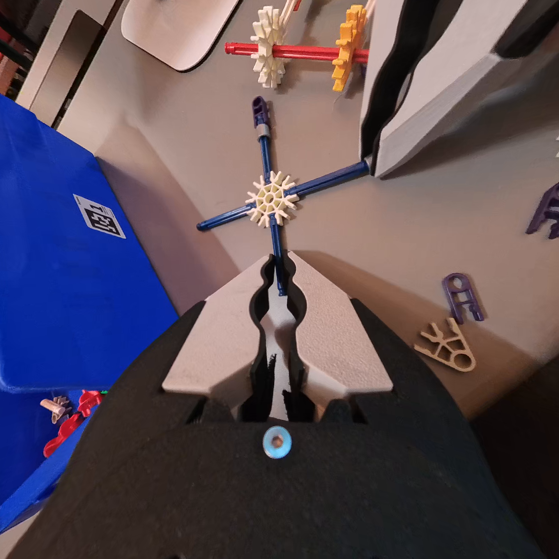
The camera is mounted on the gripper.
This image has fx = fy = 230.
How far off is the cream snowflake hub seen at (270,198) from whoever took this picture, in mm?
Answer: 162 millimeters
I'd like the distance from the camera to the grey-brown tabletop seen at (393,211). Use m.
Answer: 0.131 meters
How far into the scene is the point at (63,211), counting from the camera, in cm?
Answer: 16.2 centimeters
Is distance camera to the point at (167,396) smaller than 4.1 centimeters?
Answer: no
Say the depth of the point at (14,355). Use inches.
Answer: 3.4 inches
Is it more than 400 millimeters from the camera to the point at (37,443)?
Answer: no
